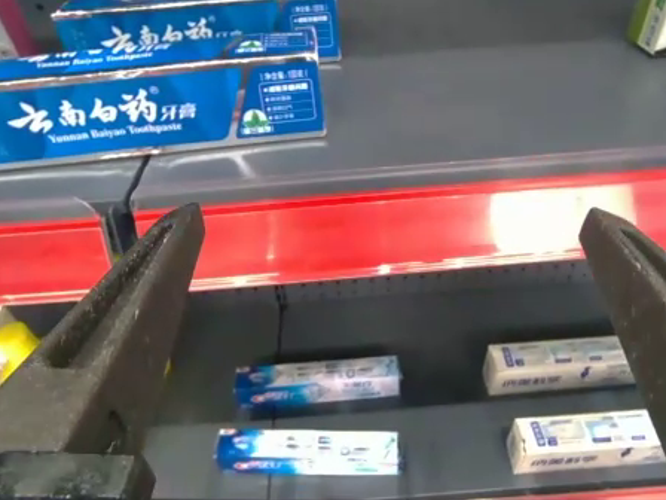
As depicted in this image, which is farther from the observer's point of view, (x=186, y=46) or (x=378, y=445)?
(x=378, y=445)

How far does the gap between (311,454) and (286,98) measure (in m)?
0.430

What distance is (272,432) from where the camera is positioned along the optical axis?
567 millimetres

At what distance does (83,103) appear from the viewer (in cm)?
24.3

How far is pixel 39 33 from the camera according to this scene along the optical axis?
0.349m

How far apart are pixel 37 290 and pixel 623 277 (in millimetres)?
252

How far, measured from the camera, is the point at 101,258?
9.40 inches

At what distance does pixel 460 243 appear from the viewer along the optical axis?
0.233 meters

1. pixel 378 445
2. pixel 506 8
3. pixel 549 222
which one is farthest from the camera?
pixel 378 445

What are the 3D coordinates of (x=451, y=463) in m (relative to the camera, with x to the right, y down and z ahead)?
(0.136, 0.246, 0.551)

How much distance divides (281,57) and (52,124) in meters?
0.121

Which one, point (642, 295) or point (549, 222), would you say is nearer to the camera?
point (642, 295)

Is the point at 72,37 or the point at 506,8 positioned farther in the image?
the point at 506,8

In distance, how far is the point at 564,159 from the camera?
0.758 ft

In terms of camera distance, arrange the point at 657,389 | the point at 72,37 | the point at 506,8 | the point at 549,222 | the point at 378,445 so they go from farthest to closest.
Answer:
the point at 378,445 > the point at 506,8 > the point at 72,37 > the point at 549,222 > the point at 657,389

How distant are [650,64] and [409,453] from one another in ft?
1.500

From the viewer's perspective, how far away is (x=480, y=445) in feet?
1.849

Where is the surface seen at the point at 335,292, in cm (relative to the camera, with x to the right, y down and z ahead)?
(0.4, 6.5, 74.9)

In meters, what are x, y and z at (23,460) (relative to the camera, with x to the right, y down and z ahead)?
(-0.041, 0.028, 0.065)

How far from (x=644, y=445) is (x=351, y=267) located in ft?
1.540

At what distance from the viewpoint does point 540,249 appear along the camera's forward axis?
0.233 meters

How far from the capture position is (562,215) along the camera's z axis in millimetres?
230
